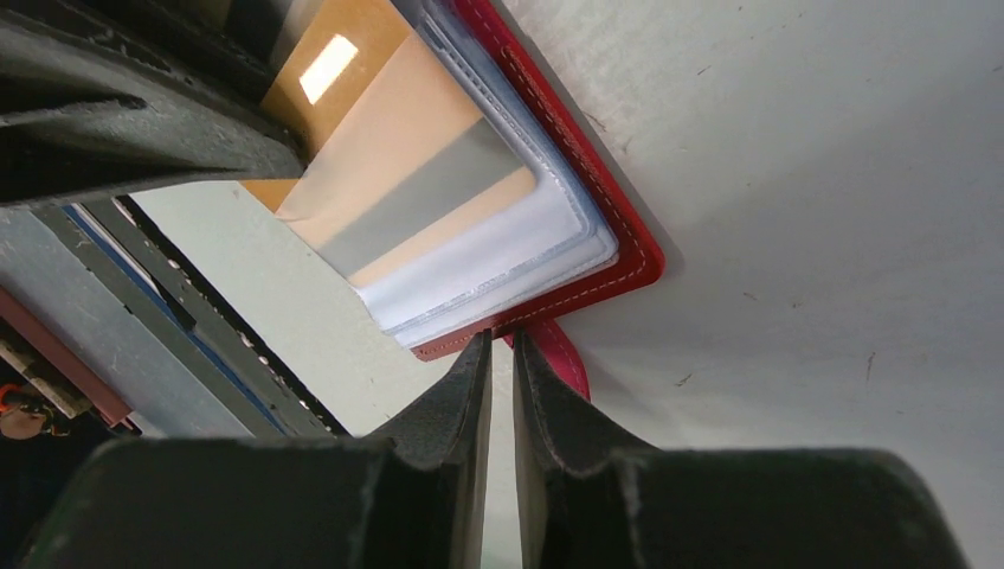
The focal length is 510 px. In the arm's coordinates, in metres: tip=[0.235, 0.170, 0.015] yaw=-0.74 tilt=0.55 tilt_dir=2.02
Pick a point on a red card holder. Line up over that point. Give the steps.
Red card holder: at (632, 273)
Where the gripper would land: (511, 329)
Error right in the picture ≈ 0.034 m
Error up in the picture ≈ 0.037 m
Picture right, in the arm's axes = (cos(yaw), sin(yaw)) = (cos(-0.74), sin(-0.74)) = (0.738, -0.674)
Picture up, in the arm's axes = (-sin(yaw), cos(yaw)) = (0.674, 0.738)
Move = error right · picture right + error up · picture up = 0.034 · (0.738, -0.674) + 0.037 · (0.674, 0.738) = (0.050, 0.004) m
Goal = tip + move = (0.235, 0.170) + (0.050, 0.004) = (0.285, 0.174) m
Distance to move = √(0.050² + 0.004²) = 0.050 m
Lined up already (within 0.02 m)? 0.050 ≥ 0.02, so no
